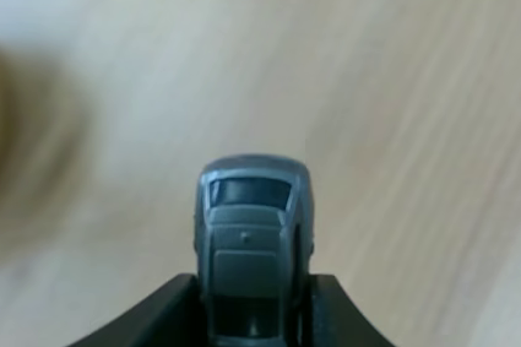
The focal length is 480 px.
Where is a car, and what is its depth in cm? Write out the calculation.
Position in the image: (254, 198)
Edges: (200, 291), (305, 291)
Span in the image = 305 - 200 = 105 px
Actual span: about 2.4 cm
Distance from the camera = focal length * actual span / span in the image = 480 * 2.4 / 105 = 11.0 cm
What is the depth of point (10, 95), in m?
0.279
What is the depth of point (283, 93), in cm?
27.0
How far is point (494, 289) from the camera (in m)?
0.248
